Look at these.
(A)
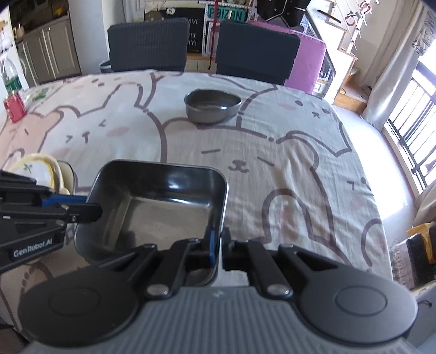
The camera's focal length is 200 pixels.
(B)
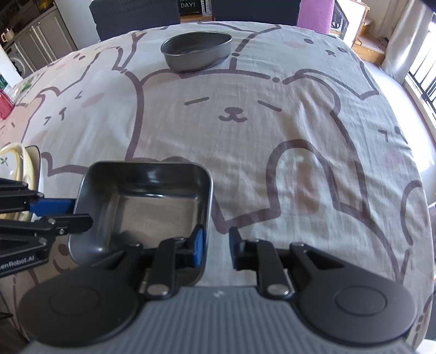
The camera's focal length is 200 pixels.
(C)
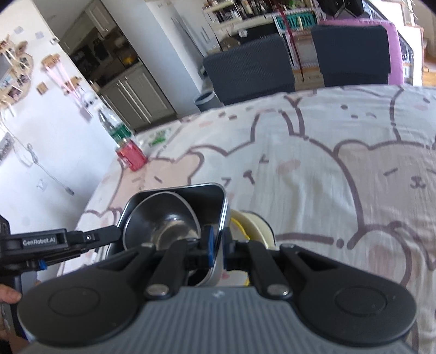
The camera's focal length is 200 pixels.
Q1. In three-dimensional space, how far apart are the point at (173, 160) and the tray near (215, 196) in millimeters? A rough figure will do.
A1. 377

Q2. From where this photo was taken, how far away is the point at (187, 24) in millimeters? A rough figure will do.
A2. 1840

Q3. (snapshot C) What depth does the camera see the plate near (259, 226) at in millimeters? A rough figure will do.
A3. 265

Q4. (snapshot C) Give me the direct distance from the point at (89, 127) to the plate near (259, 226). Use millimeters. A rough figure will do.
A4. 1196

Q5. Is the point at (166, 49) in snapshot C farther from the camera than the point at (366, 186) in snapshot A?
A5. yes

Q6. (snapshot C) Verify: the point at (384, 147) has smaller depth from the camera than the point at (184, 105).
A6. yes

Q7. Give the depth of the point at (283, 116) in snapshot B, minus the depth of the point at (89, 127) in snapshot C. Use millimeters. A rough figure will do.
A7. -769

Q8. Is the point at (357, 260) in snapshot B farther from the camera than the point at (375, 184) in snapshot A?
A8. no

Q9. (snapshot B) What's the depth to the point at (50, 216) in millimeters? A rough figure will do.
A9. 124

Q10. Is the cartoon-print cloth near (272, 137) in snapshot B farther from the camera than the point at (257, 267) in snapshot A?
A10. yes

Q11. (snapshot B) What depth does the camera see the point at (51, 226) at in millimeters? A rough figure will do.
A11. 121

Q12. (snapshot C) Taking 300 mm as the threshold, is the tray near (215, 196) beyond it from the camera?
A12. no

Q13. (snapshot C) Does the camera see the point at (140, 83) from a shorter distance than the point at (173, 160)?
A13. no

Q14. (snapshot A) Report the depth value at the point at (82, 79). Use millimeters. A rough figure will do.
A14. 493

